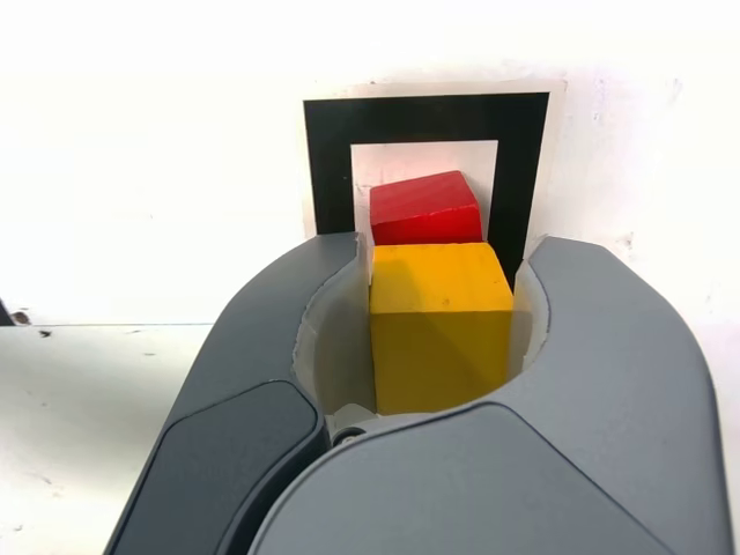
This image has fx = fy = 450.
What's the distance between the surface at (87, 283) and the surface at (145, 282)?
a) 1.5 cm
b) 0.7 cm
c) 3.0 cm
c) 3.0 cm
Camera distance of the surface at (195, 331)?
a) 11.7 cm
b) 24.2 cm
b) 24.2 cm
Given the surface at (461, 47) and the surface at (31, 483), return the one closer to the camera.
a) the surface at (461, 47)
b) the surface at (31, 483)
a) the surface at (461, 47)
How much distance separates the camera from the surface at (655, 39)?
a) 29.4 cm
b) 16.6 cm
b) 16.6 cm
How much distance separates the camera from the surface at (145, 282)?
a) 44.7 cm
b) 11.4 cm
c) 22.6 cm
c) 22.6 cm
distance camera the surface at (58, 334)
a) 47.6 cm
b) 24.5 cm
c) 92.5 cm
b) 24.5 cm
